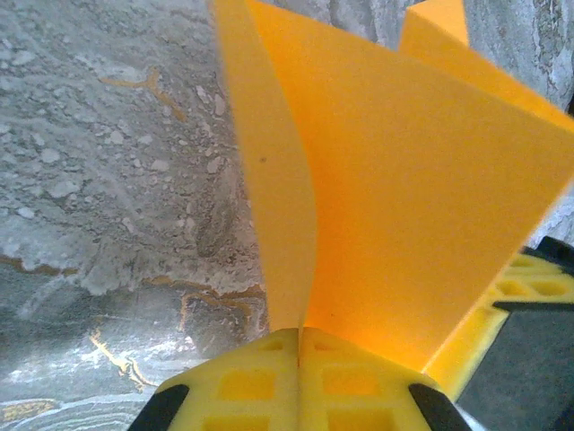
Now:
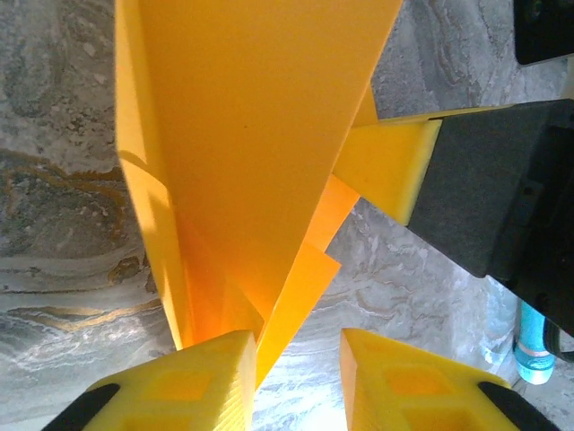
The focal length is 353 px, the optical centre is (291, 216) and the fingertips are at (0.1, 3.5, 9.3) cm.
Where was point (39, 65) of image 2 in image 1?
[218, 220]
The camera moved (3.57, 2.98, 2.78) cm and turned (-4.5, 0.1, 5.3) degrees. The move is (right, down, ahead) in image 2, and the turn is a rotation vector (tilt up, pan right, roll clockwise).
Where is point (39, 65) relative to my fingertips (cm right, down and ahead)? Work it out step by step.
In image 1: (218, 220)
Lens distortion: small
With the camera's turn undone = (218, 220) rotated by (4.5, -0.1, -5.3) degrees = (217, 199)
Shift in x = 217 - 39 = 178 px
Pixels from centre = 217 - 291 = -74 px
Depth = (focal length * move right - pixels from centre * move ahead) / shift = (353 * 3.57 - (-74) * 2.78) / 178 = (1260.21 - (-205.72)) / 178 = 1465.93 / 178 = 8.2 cm
Right of the camera = (x - centre x) * depth / focal length = (39 - 291) * 8.2 / 353 = -5.9 cm
Down from the camera = (y - centre y) * depth / focal length = (65 - 216) * 8.2 / 353 = -3.5 cm
From the fingertips = (right, down, depth) - fingertips = (-5.9, -3.5, 8.2) - (0.1, 3.5, 9.3) = (-6.0, -7.0, -1.1) cm
Would the fingertips close on that exact spot? no
